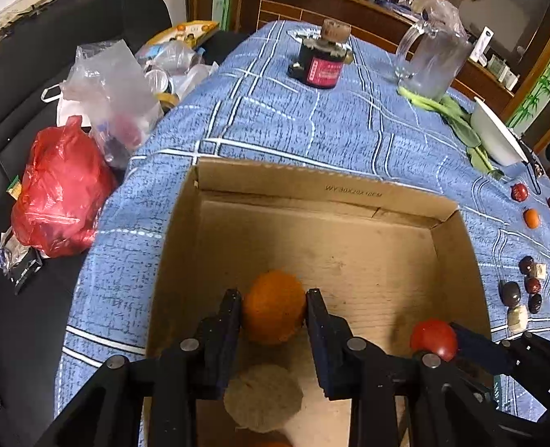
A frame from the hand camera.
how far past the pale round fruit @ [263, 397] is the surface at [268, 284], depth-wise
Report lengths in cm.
It's 2.3 cm deeper.
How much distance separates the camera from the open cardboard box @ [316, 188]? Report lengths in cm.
I'd say 15.7 cm.
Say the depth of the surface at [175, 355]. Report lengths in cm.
6.9 cm from the camera.
